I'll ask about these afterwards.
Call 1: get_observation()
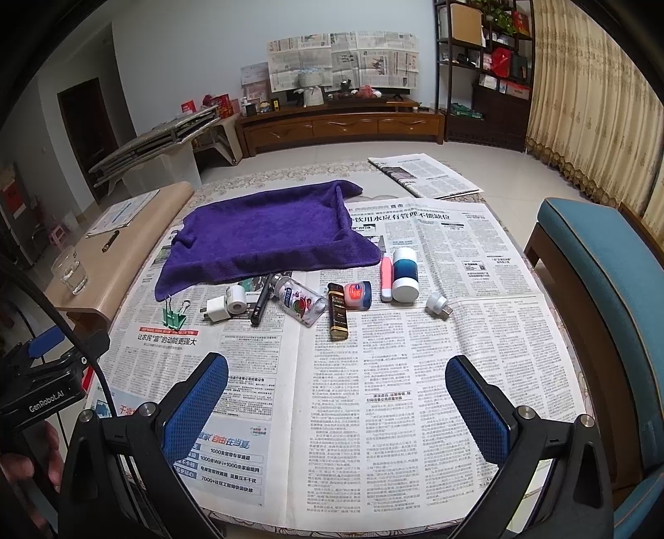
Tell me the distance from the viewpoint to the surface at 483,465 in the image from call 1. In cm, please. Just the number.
18

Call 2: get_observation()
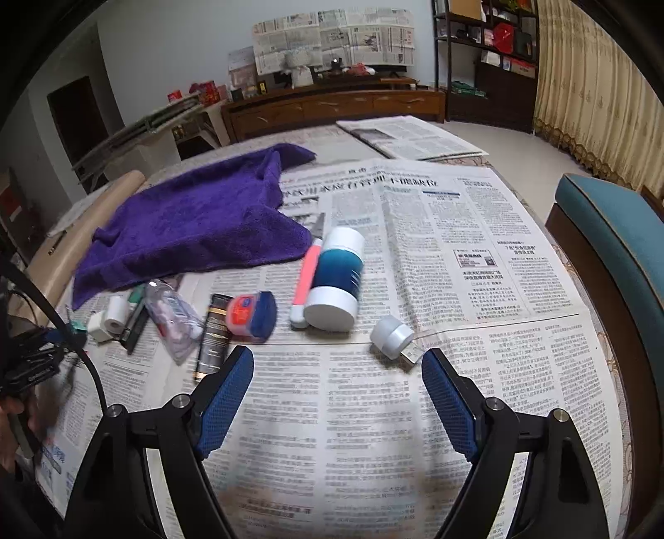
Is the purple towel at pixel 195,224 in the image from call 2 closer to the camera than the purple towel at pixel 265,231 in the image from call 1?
Yes

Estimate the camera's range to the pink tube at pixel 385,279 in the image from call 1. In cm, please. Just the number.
35

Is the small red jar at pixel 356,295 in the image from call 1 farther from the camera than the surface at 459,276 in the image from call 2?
Yes

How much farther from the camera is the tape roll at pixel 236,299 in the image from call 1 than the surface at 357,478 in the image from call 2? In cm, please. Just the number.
22

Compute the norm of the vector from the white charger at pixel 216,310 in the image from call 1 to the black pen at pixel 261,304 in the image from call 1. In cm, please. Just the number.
7

